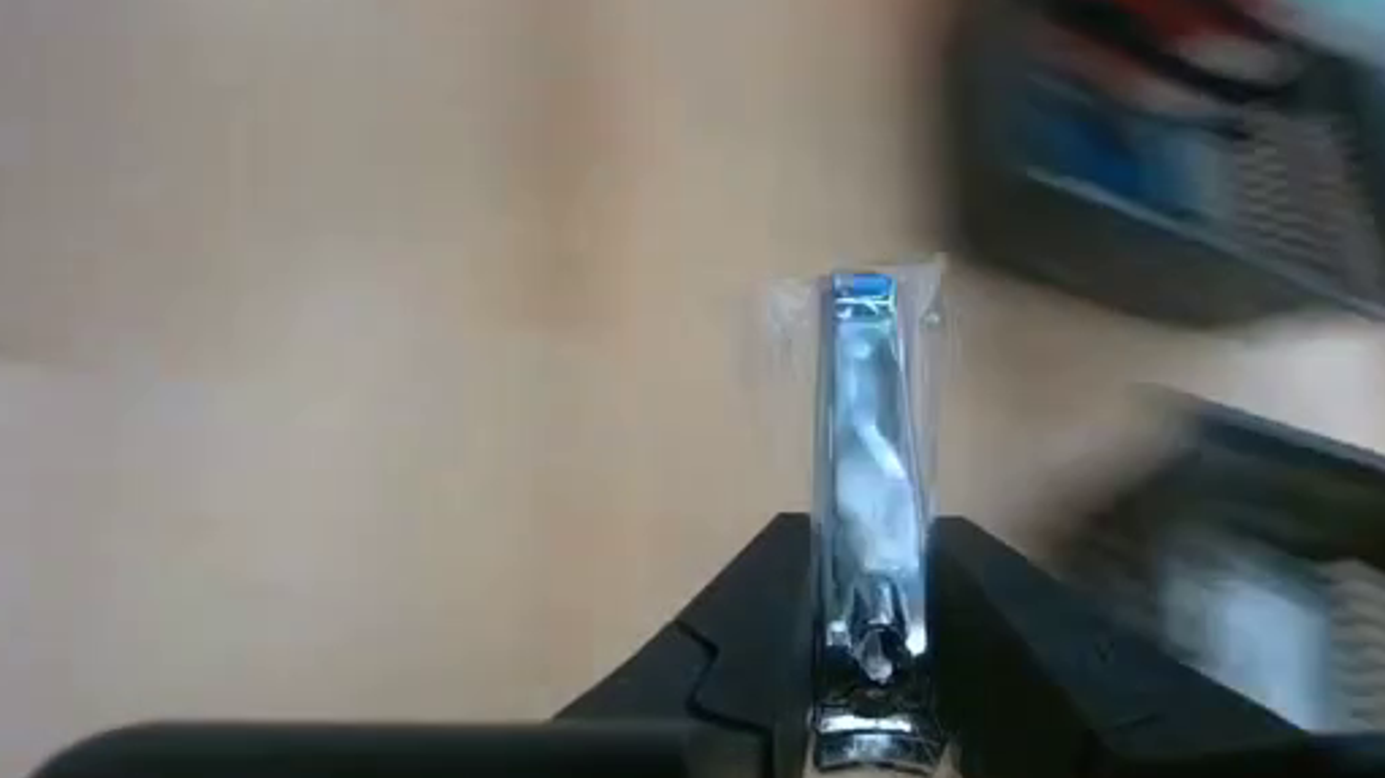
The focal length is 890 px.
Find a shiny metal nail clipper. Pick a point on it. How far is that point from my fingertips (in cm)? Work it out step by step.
Where the fingertips would meet: at (889, 552), depth ≈ 10.9 cm
Shiny metal nail clipper: at (874, 719), depth ≈ 9.0 cm
Ahead = object depth - fingertip depth = 9.0 - 10.9 = -1.9 cm
Right of the fingertips ≈ -0.3 cm
Down from the fingertips ≈ 1.4 cm
Distance = sqrt(ahead^2 + right^2 + down^2) = sqrt((-1.9)^2 + (-0.3)^2 + 1.4^2) = 2.4 cm
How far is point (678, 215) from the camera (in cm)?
20.8
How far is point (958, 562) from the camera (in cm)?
9.1
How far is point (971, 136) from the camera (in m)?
0.255
